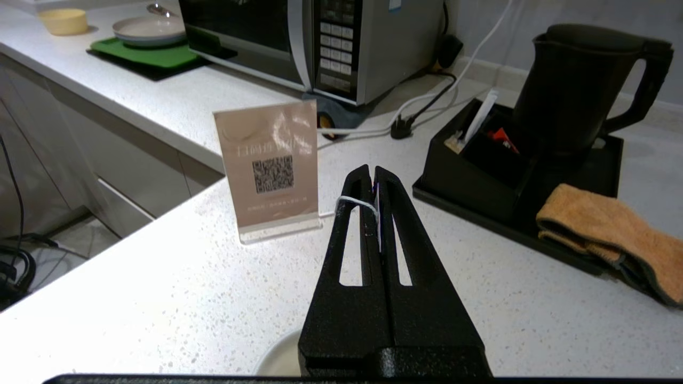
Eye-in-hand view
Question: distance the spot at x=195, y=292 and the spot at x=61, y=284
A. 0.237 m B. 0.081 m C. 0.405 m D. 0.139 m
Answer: D. 0.139 m

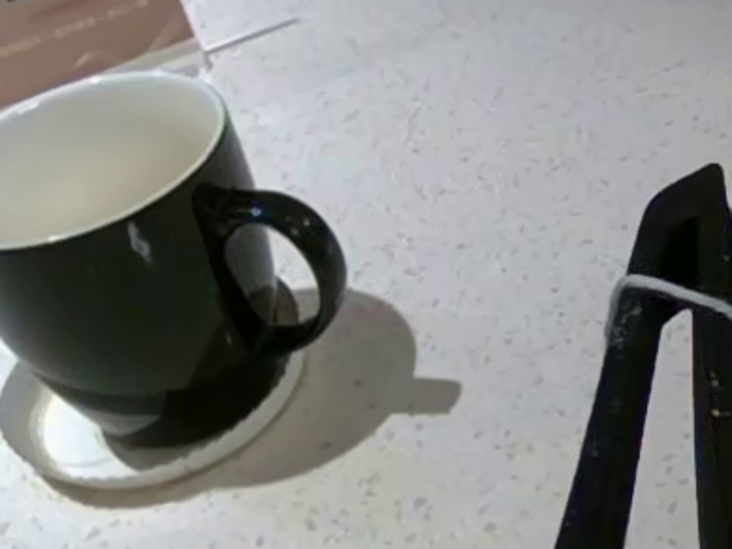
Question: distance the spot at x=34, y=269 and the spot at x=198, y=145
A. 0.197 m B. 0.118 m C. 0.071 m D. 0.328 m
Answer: C. 0.071 m

